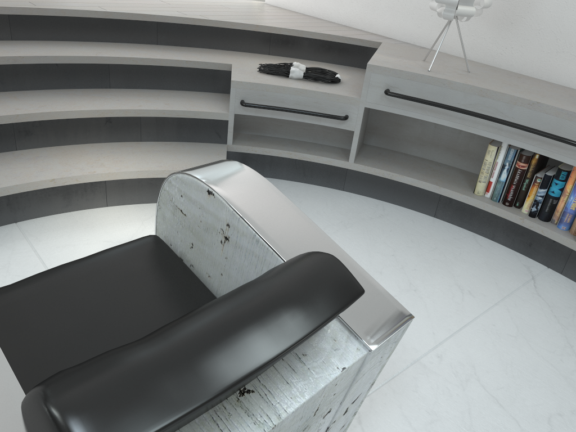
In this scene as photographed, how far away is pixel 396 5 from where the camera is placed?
10.2 feet

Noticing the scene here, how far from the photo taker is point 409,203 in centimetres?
262

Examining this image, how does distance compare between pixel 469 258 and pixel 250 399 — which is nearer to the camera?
pixel 250 399

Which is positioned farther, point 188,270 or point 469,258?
point 469,258

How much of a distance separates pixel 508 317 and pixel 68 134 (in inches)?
83.1

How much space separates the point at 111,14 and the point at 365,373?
2.61 m

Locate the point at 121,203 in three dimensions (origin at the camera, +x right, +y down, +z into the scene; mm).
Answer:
(-771, 11, 2313)

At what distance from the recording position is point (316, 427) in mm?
994

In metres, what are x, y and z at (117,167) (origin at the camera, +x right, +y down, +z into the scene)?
(-0.78, -0.15, 2.27)

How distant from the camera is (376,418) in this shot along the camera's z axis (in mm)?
1434

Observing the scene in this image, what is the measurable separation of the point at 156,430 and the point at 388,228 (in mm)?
1966

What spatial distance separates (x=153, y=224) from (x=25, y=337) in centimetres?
122

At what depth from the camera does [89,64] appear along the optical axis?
8.60 feet

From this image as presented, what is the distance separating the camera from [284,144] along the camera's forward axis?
9.05ft

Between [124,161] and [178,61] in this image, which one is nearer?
[124,161]

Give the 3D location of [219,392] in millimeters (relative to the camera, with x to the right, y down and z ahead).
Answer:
(-85, 235, 613)

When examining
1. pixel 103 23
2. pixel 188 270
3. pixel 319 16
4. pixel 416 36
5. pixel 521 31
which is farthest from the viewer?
pixel 319 16

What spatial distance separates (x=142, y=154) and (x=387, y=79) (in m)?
1.24

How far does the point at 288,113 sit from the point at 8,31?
1572 mm

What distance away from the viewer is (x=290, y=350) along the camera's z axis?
70 cm

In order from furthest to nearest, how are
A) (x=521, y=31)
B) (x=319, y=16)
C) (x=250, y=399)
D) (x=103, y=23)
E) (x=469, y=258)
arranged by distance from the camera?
(x=319, y=16) > (x=103, y=23) > (x=521, y=31) > (x=469, y=258) > (x=250, y=399)

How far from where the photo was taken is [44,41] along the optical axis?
2.76 meters

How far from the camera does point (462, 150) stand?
2711mm
